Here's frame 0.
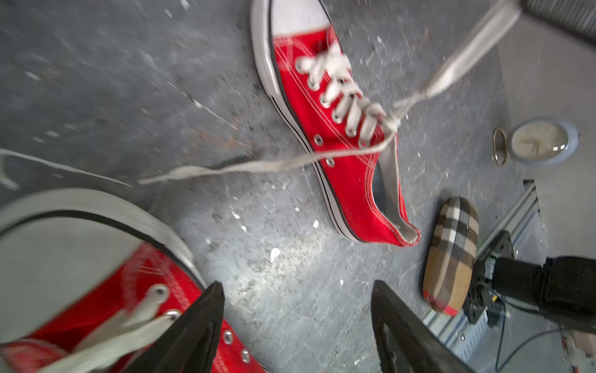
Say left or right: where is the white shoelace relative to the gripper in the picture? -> left
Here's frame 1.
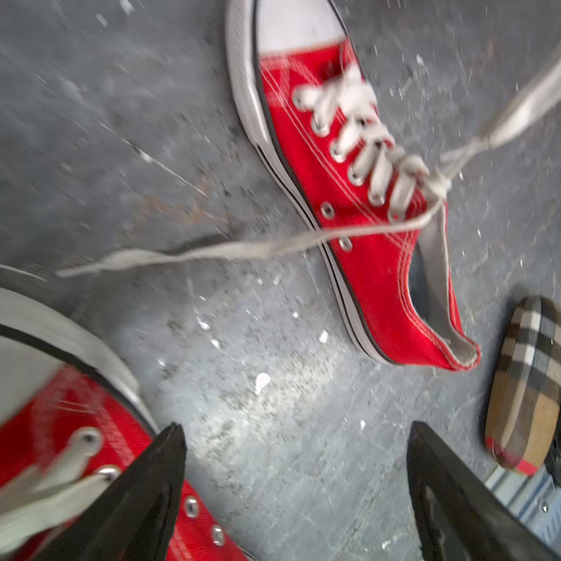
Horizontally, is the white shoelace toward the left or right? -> left
